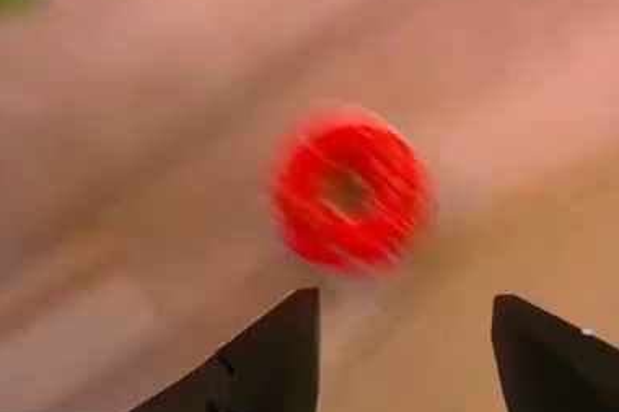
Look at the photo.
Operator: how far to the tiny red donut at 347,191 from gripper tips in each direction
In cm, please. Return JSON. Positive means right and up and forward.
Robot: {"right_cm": -1.7, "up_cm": 0.4, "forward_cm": 7.8}
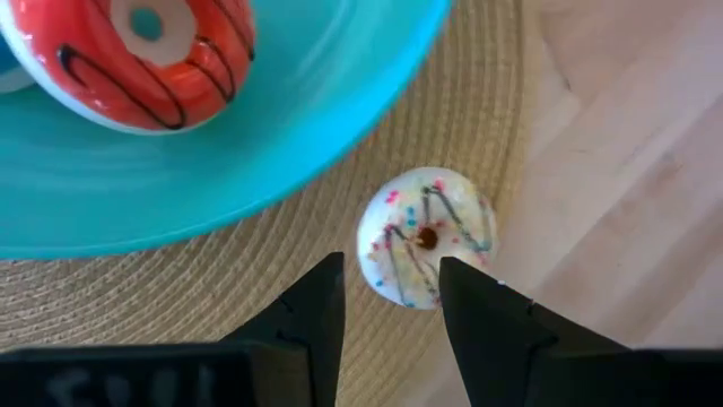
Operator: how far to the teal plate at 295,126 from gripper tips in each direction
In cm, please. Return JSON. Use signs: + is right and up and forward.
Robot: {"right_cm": -3.6, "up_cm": 3.8, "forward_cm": 4.1}
